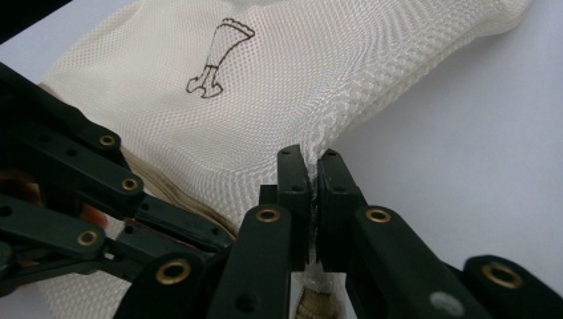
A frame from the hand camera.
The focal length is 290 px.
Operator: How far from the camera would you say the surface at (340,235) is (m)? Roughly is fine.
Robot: About 0.08 m from the camera.
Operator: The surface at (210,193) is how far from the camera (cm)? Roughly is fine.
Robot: It's 17 cm away.
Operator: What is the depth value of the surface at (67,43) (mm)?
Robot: About 354 mm.
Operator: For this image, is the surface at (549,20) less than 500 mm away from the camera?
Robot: Yep.
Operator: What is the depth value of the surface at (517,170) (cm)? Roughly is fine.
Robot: That's 15 cm.
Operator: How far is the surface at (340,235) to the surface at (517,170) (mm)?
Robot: Close to 134 mm.
